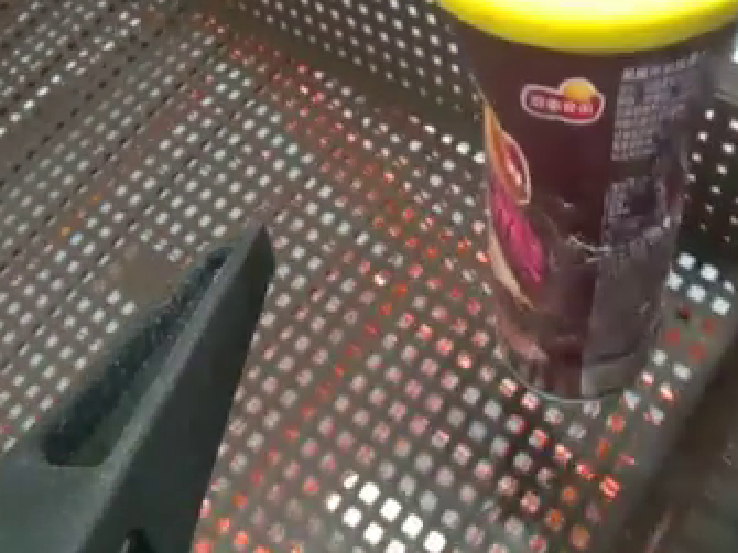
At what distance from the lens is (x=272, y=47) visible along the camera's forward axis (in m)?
0.43

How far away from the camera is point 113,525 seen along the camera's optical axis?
0.268 feet

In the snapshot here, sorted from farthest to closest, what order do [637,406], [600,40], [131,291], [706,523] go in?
[131,291]
[637,406]
[706,523]
[600,40]

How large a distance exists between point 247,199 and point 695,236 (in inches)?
8.76

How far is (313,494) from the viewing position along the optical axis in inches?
12.01

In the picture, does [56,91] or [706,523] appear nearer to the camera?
[706,523]

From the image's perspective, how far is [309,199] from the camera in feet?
1.24

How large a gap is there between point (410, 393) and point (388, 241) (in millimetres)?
79

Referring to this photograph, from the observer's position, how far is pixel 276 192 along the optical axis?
1.273ft

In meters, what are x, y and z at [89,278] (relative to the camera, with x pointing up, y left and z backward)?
(-0.002, 0.136, -0.390)

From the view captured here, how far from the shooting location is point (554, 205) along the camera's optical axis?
17.6 centimetres

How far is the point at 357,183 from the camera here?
0.38 meters

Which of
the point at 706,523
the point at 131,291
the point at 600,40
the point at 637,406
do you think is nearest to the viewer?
the point at 600,40

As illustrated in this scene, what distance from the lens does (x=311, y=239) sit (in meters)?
0.37

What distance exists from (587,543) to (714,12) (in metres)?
0.21

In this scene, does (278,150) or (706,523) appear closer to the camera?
(706,523)

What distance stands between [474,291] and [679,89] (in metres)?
0.19

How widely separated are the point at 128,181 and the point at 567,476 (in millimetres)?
276

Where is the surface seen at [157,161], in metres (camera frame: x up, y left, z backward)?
(0.061, 0.110, -0.415)

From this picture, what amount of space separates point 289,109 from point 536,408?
0.704 ft

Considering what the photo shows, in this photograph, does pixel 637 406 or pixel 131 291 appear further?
pixel 131 291

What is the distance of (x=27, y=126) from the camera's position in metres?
0.45

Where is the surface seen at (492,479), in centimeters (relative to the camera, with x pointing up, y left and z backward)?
(-8.2, -5.0, -28.7)
